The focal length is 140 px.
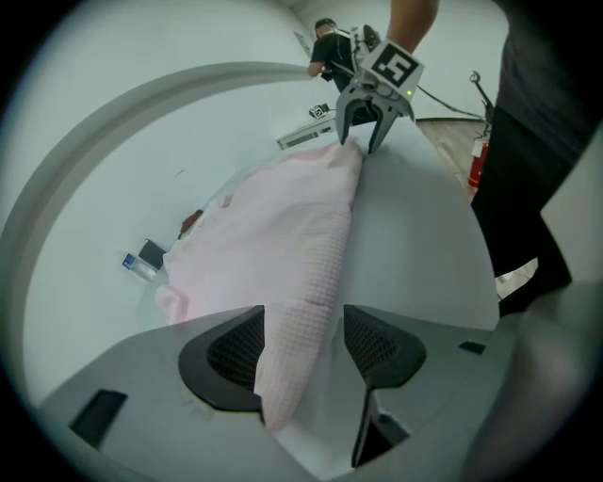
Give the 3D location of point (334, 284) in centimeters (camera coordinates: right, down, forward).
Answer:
(2.9, 4.2, 12.8)

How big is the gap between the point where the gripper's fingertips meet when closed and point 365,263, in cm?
6.4

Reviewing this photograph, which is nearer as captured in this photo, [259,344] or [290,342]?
[259,344]

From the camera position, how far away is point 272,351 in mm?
112

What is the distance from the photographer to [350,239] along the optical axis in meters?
0.158

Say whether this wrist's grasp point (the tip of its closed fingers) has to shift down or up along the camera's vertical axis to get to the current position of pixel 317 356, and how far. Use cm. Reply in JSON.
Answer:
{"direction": "down", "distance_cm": 4.2}

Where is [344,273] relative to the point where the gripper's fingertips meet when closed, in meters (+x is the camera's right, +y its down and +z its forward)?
(0.032, -0.020, 0.026)

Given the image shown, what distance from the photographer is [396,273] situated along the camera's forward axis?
0.112 meters

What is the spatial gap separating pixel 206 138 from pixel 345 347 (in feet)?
3.616

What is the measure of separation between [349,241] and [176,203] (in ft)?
2.841

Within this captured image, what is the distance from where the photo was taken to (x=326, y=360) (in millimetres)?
91

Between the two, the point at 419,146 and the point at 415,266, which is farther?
the point at 419,146

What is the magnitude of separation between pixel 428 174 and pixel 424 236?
0.123 metres

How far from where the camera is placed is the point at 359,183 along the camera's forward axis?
217mm

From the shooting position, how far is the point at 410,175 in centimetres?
17.7

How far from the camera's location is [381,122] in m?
0.192

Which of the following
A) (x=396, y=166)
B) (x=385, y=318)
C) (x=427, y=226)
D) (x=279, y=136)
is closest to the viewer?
(x=385, y=318)

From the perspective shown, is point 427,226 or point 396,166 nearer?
point 427,226

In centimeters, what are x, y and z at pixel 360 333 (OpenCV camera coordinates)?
(3.2, 5.4, 7.0)

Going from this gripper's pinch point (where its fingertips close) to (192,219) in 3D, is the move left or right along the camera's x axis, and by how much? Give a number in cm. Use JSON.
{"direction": "left", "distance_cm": 56.2}

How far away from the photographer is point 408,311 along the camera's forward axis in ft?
0.291

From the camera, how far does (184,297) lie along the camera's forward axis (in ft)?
0.710

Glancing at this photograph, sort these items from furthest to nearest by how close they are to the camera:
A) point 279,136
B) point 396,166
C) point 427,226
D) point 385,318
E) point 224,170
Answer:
point 279,136 > point 224,170 > point 396,166 > point 427,226 > point 385,318

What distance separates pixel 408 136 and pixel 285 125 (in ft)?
4.545

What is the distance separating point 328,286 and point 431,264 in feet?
0.317

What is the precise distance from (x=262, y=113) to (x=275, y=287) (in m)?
1.454

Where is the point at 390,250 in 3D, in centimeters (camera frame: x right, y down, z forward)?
(8.5, 1.1, 12.7)
